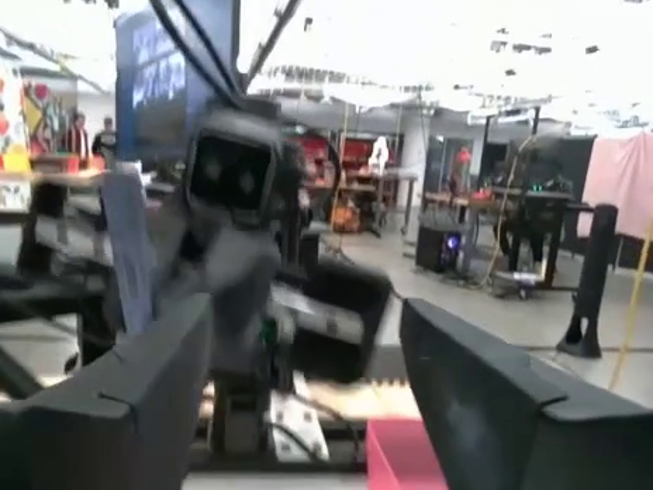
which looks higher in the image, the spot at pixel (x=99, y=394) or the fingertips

The fingertips are higher in the image.

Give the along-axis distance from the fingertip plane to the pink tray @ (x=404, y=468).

219 mm along the approach axis.

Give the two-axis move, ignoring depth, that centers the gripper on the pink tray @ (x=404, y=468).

Needs 119 mm right and 288 mm down to point at the pink tray @ (x=404, y=468).

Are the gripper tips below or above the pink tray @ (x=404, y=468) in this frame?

The gripper tips appear above the pink tray @ (x=404, y=468) in the frame.

